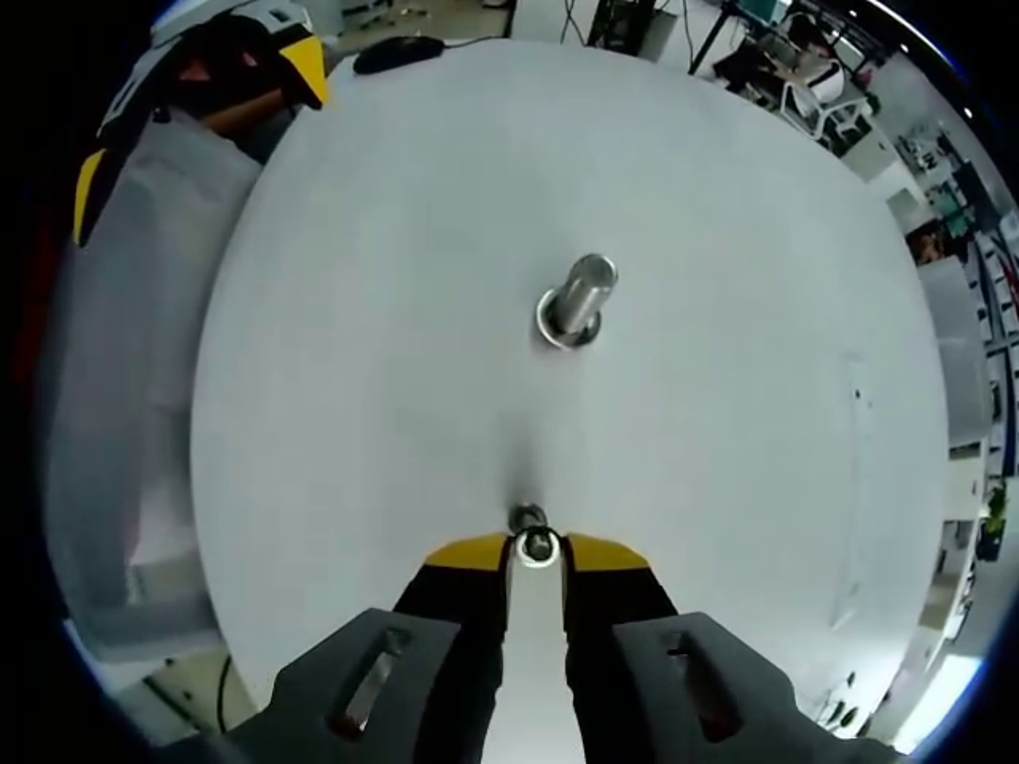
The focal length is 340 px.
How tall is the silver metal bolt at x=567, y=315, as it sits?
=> 6.6cm
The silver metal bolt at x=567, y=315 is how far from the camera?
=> 15.9cm
